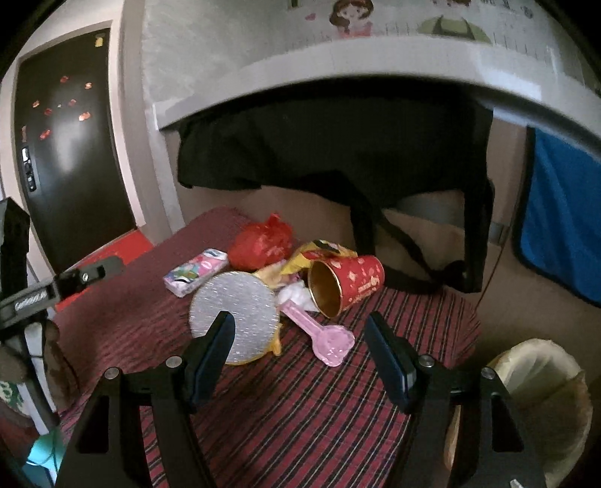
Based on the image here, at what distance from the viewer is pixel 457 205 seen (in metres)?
0.23

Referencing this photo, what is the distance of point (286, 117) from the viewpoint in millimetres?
312

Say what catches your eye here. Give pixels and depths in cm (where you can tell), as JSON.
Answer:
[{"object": "lined waste bin", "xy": [540, 405]}, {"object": "silver foil disc", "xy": [235, 311]}, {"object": "blue cloth", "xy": [563, 225]}, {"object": "red paper cup", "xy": [345, 287], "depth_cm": 24.8}, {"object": "dark door", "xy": [67, 149]}, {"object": "red plastic bag", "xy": [261, 244], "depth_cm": 31.8}]

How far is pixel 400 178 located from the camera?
0.833 feet

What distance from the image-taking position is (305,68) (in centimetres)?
23.8

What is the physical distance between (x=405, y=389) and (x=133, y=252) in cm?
191.0

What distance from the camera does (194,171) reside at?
49.8cm

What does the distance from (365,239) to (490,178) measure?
0.659ft

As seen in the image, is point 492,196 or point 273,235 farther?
point 273,235

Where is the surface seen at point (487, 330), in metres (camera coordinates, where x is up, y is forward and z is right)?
(-0.119, 0.257, 0.295)

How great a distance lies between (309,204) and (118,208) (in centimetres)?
213.9

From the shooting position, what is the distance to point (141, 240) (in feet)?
5.23

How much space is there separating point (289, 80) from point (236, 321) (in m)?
0.33

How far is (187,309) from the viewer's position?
298 mm

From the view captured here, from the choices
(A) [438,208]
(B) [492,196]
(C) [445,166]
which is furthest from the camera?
(A) [438,208]

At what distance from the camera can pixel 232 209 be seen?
1.738 ft

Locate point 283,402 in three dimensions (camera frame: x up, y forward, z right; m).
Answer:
(-0.142, 0.188, -0.015)

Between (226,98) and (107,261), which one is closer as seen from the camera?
(107,261)
